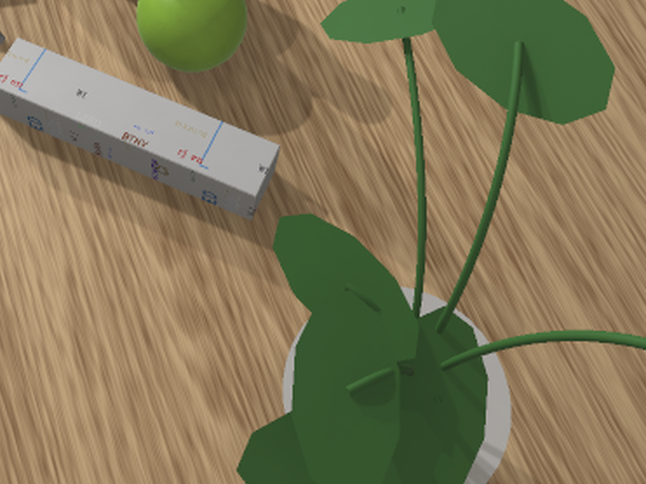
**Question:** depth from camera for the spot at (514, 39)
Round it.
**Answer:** 14 inches

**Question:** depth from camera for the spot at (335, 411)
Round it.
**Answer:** 14 inches

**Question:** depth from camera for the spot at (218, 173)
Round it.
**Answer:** 23 inches

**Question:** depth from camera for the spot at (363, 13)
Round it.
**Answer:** 17 inches

